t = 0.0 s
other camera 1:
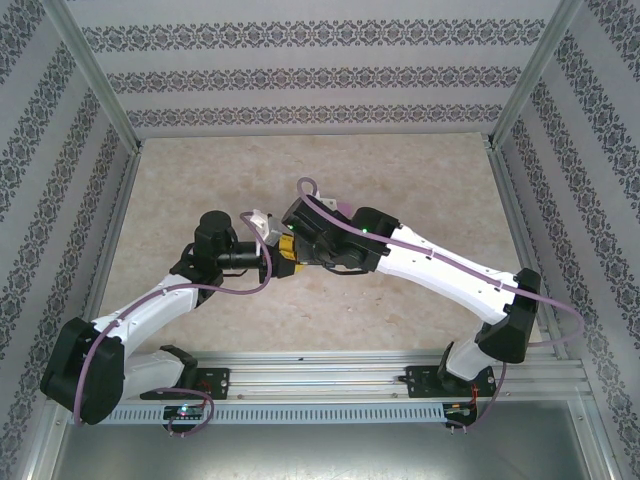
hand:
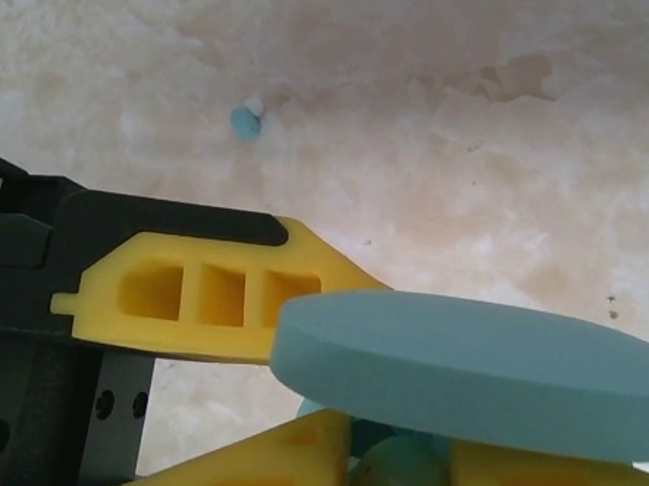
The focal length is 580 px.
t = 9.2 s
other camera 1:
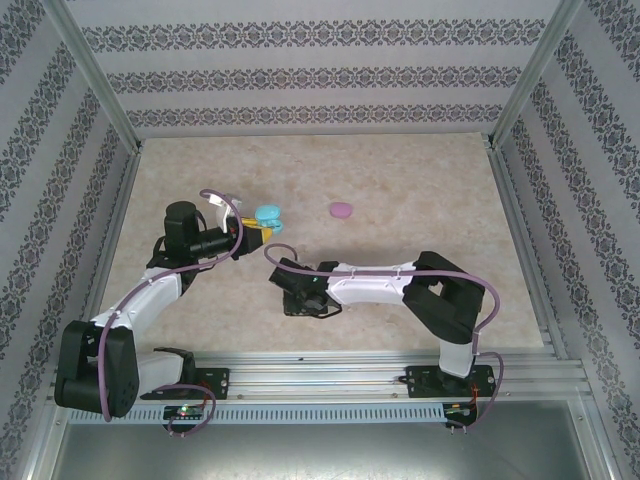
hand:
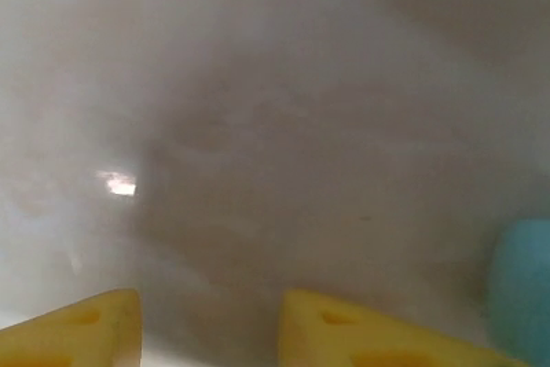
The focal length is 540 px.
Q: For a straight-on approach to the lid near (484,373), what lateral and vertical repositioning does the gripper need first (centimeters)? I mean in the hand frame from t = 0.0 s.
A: right by 0.9 centimeters / up by 3.0 centimeters
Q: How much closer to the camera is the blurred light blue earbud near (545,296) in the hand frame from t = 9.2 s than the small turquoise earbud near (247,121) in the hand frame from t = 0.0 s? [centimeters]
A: 29.1 centimeters
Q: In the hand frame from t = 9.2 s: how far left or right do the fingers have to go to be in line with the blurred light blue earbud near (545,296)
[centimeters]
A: right by 4.6 centimeters
